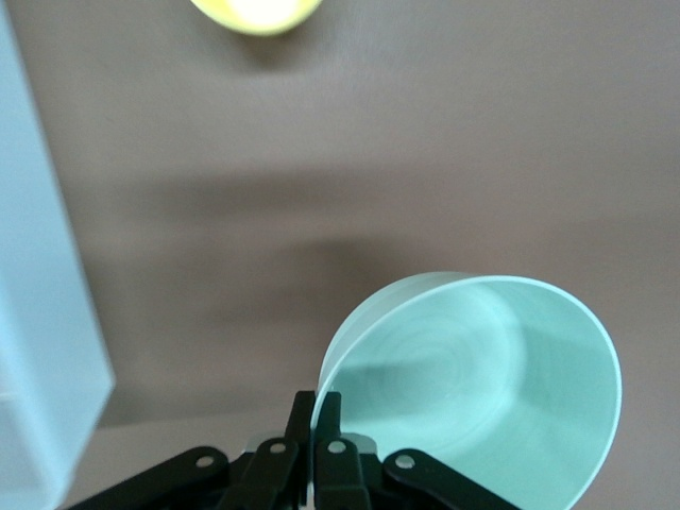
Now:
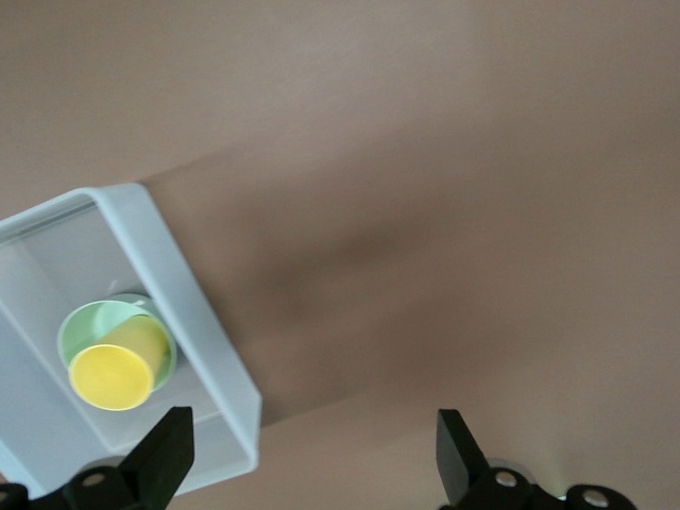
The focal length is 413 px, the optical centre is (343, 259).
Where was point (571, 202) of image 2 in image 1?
[607, 233]
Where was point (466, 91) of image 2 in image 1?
[543, 28]
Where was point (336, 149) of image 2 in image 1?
[333, 41]
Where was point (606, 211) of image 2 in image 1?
[639, 258]
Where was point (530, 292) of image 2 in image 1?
hidden
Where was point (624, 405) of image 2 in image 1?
hidden
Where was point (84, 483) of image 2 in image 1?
on the gripper
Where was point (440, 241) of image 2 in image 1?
[434, 234]
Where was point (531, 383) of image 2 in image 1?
hidden
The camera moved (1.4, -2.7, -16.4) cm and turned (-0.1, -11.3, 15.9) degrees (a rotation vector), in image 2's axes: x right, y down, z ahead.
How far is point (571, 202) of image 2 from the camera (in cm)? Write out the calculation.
In image 1: (607, 233)
Lens distortion: small
Without the rotation = (607, 233) rotated by (0.1, 11.3, -15.9) degrees = (718, 132)
Parallax in x = 718 - 571 = 147 px
Pixels from centre = 718 - 343 = 375 px
Depth = (focal length * move right - pixels from centre * move ahead) / parallax = (413 * 1.4 - 375 * (-16.4)) / 147 = (578.2 - (-6150)) / 147 = 6728.2 / 147 = 45.8 cm
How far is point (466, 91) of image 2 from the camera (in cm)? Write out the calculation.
In image 1: (543, 28)
Lens distortion: small
Without the rotation = (543, 28) rotated by (0.1, 11.3, -15.9) degrees = (571, -61)
Parallax in y = -61 - 91 = -152 px
Pixels from centre = -61 - 259 = -320 px
Depth = (focal length * move down - pixels from centre * move ahead) / parallax = (413 * (-2.7) - (-320) * (-16.4)) / (-152) = (-1115.1 - 5248) / (-152) = -6363.1 / (-152) = 41.9 cm
